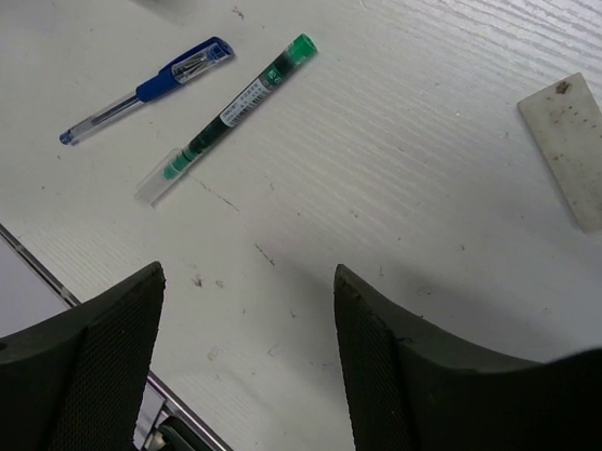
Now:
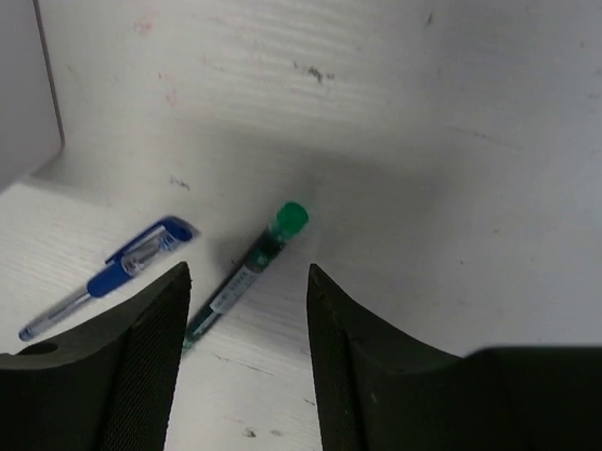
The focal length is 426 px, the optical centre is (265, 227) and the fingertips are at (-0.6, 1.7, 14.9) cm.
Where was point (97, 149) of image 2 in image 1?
out of view
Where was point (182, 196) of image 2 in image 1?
[236, 23]
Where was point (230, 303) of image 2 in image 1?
[236, 115]
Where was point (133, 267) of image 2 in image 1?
[182, 75]
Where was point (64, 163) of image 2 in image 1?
out of view
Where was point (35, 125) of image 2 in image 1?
out of view
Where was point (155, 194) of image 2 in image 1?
[218, 19]
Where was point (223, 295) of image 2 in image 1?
[233, 105]
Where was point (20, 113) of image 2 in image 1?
out of view
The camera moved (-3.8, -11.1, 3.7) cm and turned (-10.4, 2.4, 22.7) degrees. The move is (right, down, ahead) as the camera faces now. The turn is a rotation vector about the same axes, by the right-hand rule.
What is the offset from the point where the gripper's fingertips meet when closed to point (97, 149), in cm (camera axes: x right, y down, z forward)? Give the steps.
In image 1: out of view, so can't triangulate
Depth by eye ≈ 15.2 cm
Right of the camera = (x - centre x) · depth / focal length = (97 - 265) · 15.2 / 426 = -6.0 cm
Down from the camera = (y - centre y) · depth / focal length = (149 - 227) · 15.2 / 426 = -2.8 cm
Offset = (right, down, depth) - fingertips = (-6.0, -2.8, 15.2) - (-0.6, 1.7, 14.9) = (-5.4, -4.5, 0.3) cm
Is that point where the fingertips would close? no
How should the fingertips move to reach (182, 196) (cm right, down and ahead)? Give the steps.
In image 1: (236, 23)
Lens distortion: small
Without the rotation = (236, 23) rotated by (10.4, -2.4, -22.7) degrees = (112, -47)
Shift in y = -47 - 196 = -243 px
Pixels from centre = -47 - 227 = -274 px
Depth = (focal length · move down - pixels from centre · move ahead) / shift = (426 · (-11.1) - (-274) · 3.7) / (-243) = (-4728.6 - (-1013.8)) / (-243) = -3714.8 / (-243) = 15.3 cm
Right of the camera = (x - centre x) · depth / focal length = (182 - 265) · 15.3 / 426 = -3.0 cm
Down from the camera = (y - centre y) · depth / focal length = (196 - 227) · 15.3 / 426 = -1.1 cm
Offset = (right, down, depth) - fingertips = (-3.0, -1.1, 15.3) - (-0.6, 1.7, 14.9) = (-2.4, -2.8, 0.4) cm
Is that point where the fingertips would close? no
